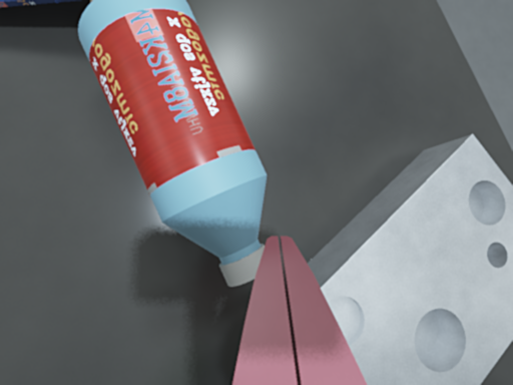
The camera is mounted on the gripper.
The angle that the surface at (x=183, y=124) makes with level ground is 4°.
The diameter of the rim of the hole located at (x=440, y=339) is 39 millimetres.
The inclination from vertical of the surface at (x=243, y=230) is 53°.
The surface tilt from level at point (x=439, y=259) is 0°.
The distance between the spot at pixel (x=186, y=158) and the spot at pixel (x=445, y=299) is 188 millimetres.
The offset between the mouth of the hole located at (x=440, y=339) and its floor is 21 millimetres.
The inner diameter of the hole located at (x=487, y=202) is 32 millimetres.
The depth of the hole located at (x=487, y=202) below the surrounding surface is 16 millimetres.
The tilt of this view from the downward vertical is 13°.
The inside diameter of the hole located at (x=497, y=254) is 18 millimetres.
